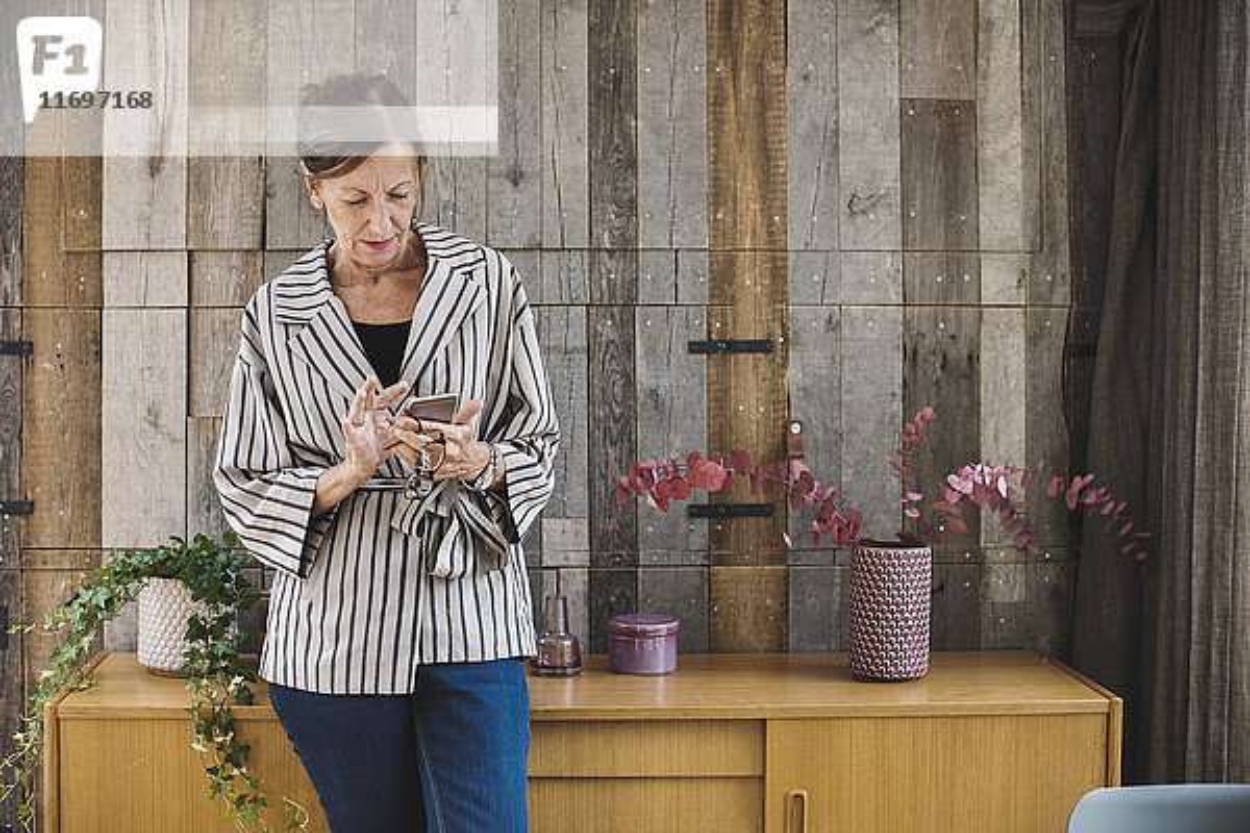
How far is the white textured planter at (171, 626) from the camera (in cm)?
246.9
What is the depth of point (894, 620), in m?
2.463
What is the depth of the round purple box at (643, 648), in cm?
252.1
